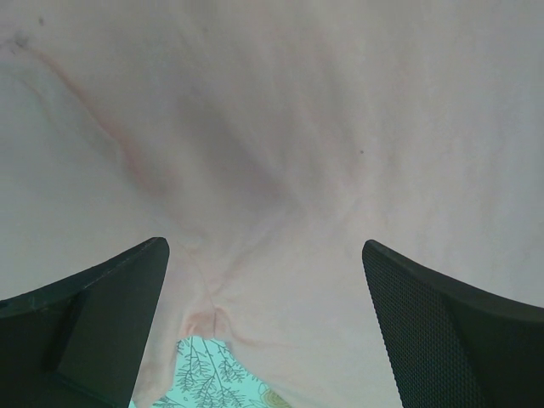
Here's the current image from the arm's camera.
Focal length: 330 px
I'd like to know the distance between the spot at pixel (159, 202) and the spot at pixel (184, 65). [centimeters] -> 7.4 cm
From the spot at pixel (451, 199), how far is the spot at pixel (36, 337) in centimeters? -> 20.1 cm
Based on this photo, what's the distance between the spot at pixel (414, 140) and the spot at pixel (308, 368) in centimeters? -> 18.9 cm
